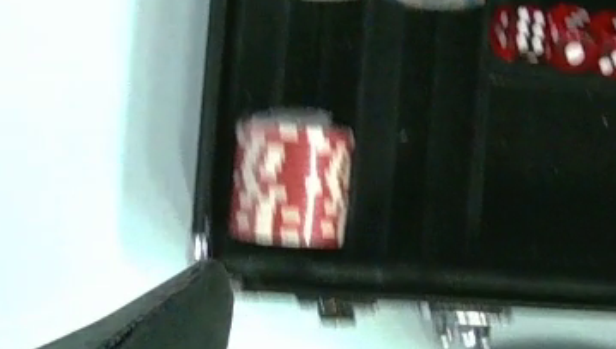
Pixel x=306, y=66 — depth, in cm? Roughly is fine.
~28 centimetres.
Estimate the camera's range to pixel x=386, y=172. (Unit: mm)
~277 millimetres.
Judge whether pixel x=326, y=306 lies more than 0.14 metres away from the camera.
Yep.
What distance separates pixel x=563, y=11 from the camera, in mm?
~267 millimetres.
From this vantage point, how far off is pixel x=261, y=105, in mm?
~275 millimetres.
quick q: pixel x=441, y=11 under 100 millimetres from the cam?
Nope.
